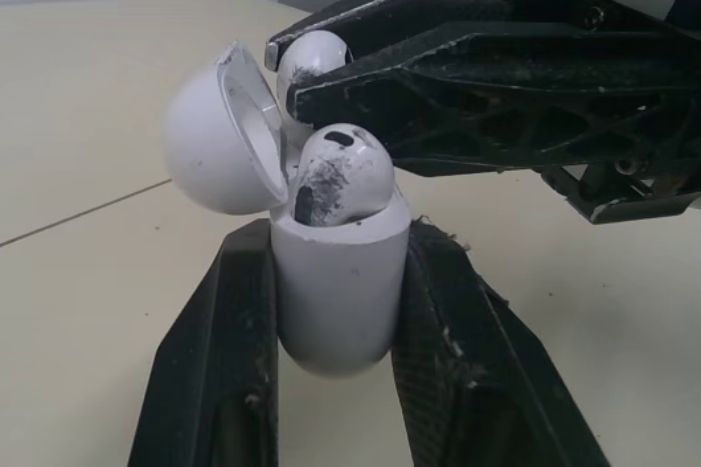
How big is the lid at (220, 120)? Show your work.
Actual size ≈ 2.1 cm
Edges: (215, 60), (229, 213)
Size in the image = sqrt((229 - 215)^2 + (213 - 60)^2) = 154 px
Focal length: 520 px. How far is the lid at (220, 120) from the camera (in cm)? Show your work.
Depth = focal length * actual size / size in the image = 520 * 2.1 / 154 = 7.1 cm
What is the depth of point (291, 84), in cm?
8.4
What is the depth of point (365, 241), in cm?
6.8
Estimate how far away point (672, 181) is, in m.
0.105
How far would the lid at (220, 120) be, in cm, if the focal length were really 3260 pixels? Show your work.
Depth = focal length * actual size / size in the image = 3260 * 2.1 / 154 = 44.5 cm
